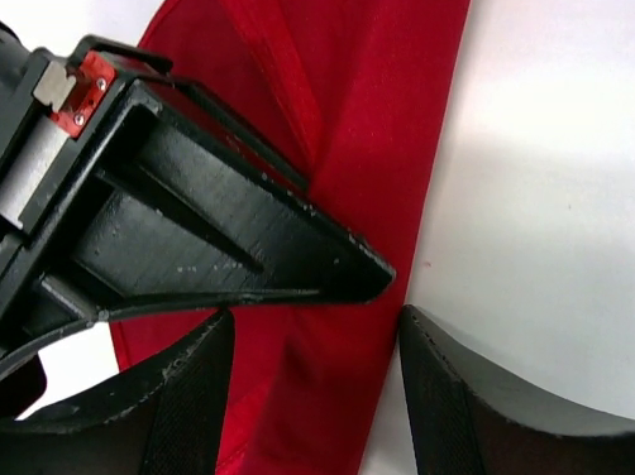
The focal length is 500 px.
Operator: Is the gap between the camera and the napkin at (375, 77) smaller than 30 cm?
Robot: Yes
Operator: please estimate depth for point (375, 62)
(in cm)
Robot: 14.2
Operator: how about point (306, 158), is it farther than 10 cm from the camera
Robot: Yes
